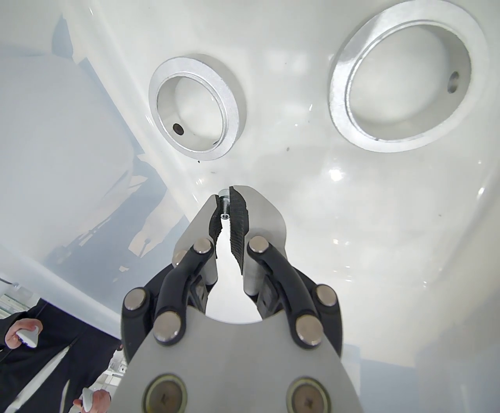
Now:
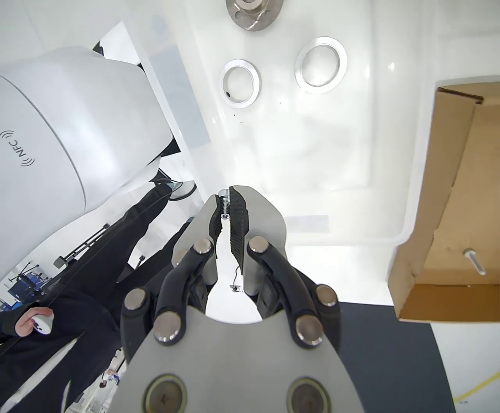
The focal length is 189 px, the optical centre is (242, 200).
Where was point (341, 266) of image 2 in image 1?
[357, 339]
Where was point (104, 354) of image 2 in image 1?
[99, 360]
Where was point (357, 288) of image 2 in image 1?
[372, 356]
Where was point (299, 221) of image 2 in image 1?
hidden
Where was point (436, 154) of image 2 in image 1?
out of view
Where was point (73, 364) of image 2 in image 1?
[68, 371]
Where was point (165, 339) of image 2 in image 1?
on the gripper
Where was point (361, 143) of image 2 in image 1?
[440, 240]
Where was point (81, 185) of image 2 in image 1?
out of view
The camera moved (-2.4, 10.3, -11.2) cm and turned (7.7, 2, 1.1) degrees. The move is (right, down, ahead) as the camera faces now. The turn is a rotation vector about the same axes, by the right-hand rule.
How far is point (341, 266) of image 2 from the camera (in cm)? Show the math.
Match in image 1: (357, 339)
Lens distortion: too large to triangulate
Depth by eye ~ 33.9 cm
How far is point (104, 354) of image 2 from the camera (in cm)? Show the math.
Match in image 1: (99, 360)
Lens distortion: too large to triangulate
Depth by eye ~ 66.7 cm
